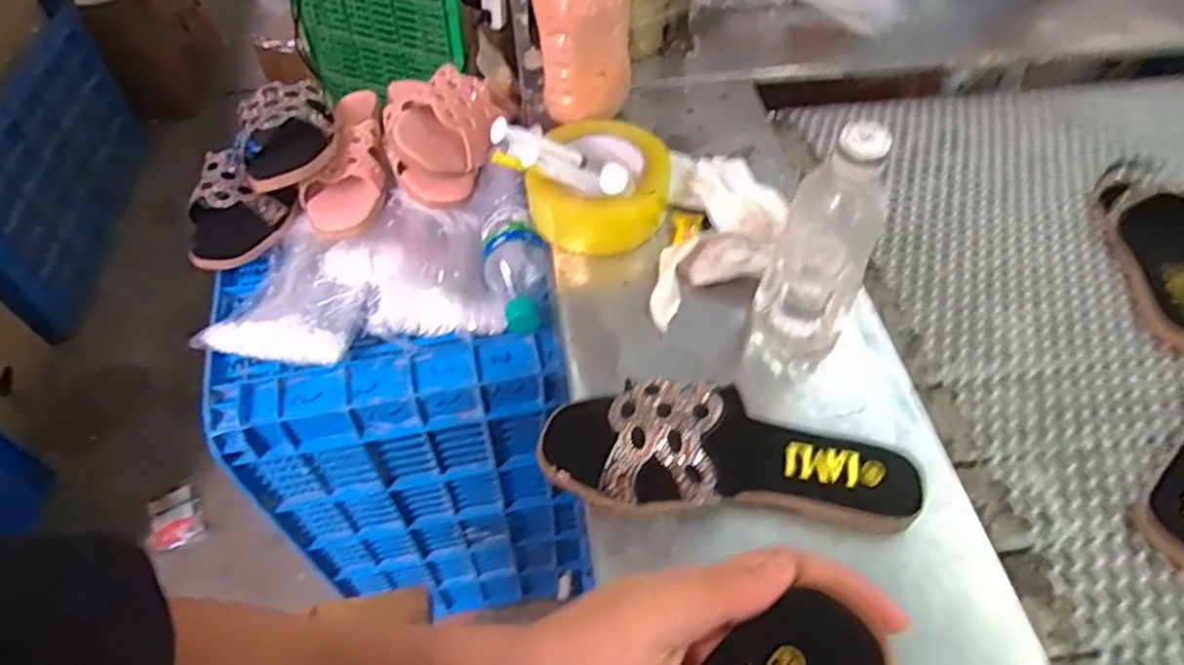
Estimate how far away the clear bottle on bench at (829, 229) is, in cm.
46.0
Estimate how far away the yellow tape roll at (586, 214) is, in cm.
60.7
